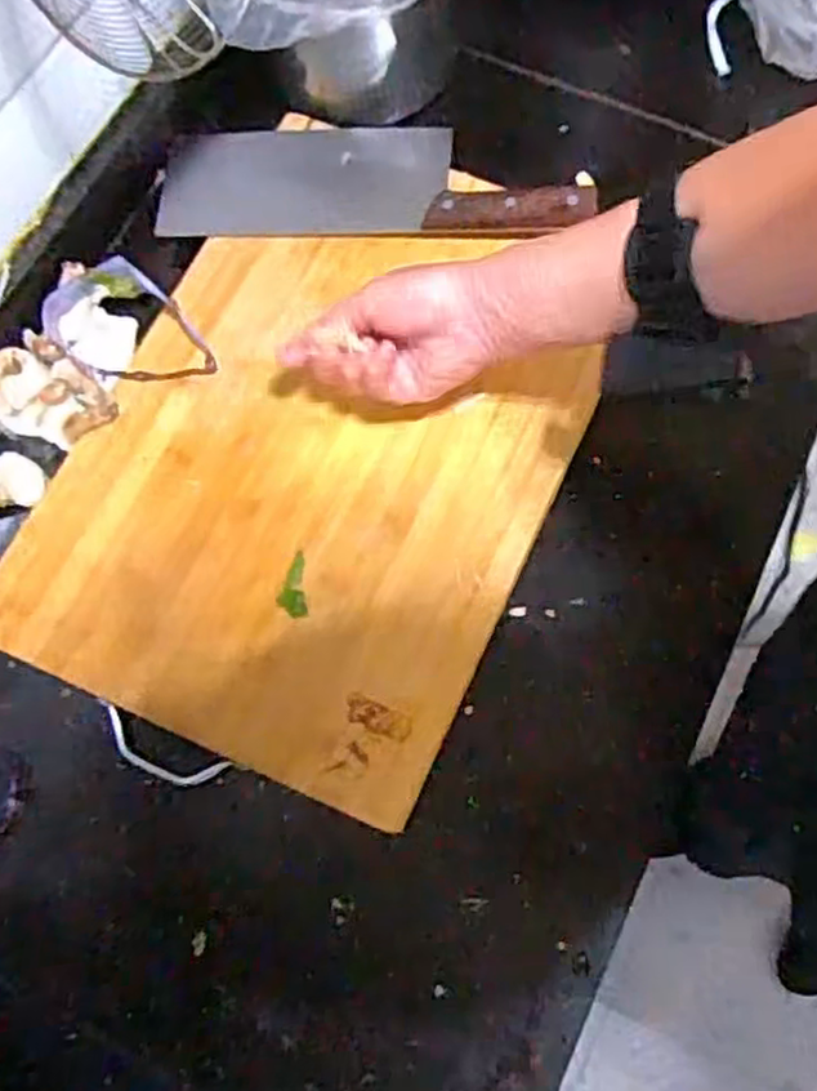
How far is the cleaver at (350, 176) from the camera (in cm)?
63.5
